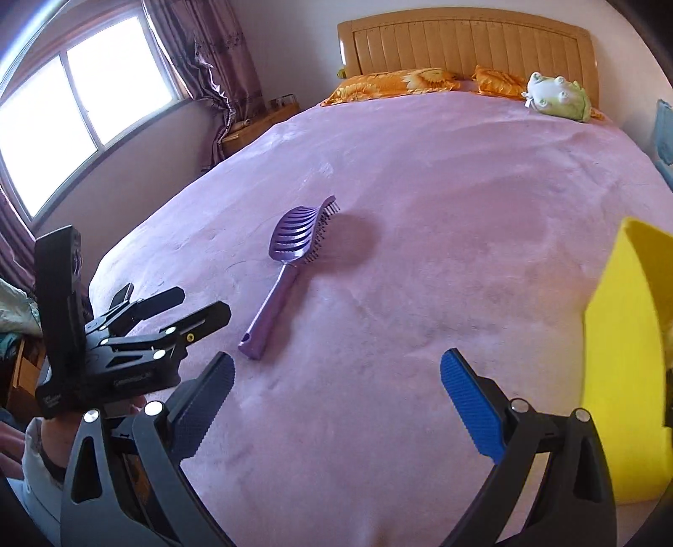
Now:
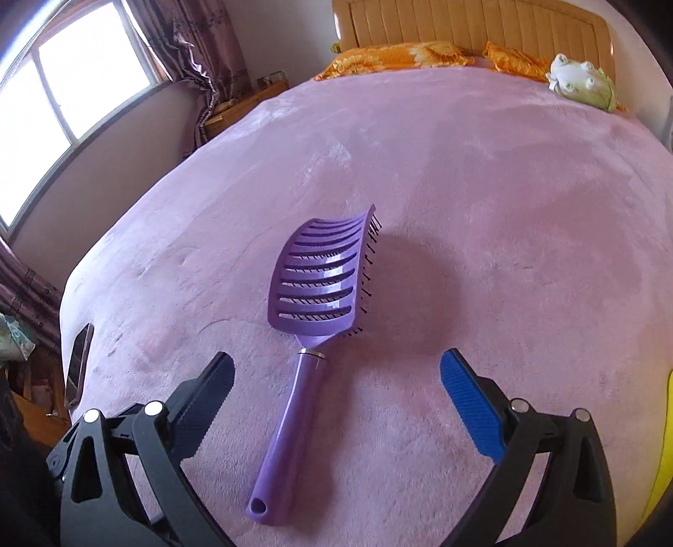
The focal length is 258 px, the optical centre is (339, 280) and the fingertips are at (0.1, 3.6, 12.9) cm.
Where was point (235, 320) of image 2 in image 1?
[249, 260]
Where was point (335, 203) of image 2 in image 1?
[317, 199]
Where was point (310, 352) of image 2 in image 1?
[288, 264]
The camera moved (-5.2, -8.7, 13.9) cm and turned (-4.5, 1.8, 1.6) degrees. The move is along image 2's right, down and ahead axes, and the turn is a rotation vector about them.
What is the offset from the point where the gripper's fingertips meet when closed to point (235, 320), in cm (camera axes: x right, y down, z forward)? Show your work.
In image 1: (249, 260)
Lens distortion: small
Without the rotation = (249, 260) rotated by (4.5, -1.8, -1.6) degrees = (238, 242)
Parallax in y = 242 - 320 = -78 px
Pixels from centre = 242 - 280 = -38 px
Depth = (focal length * move down - pixels from centre * move ahead) / parallax = (258 * (-8.7) - (-38) * 13.9) / (-78) = (-2244.6 - (-528.2)) / (-78) = -1716.4 / (-78) = 22.0 cm
Right of the camera ≈ -9.4 cm
Down from the camera ≈ 3.6 cm
Offset = (right, down, depth) - fingertips = (-9.4, 3.6, 22.0) - (0.1, 3.6, 12.9) = (-9.5, 0.0, 9.1) cm
If I closed now, would that point be between the fingertips? no
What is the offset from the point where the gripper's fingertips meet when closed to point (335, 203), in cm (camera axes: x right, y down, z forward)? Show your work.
In image 1: (317, 199)
Lens distortion: small
Without the rotation = (317, 199) rotated by (4.5, -1.8, -1.6) degrees = (305, 177)
Parallax in x = 305 - 335 = -30 px
Pixels from centre = 305 - 339 = -34 px
Depth = (focal length * move right - pixels from centre * move ahead) / parallax = (258 * (-5.2) - (-34) * 13.9) / (-30) = (-1341.6 - (-472.6)) / (-30) = -869 / (-30) = 29.0 cm
Right of the camera ≈ -0.4 cm
Down from the camera ≈ -8.9 cm
Offset = (right, down, depth) - fingertips = (-0.4, -8.9, 29.0) - (0.1, 3.6, 12.9) = (-0.5, -12.5, 16.1) cm
If I closed now, would that point be between the fingertips? no
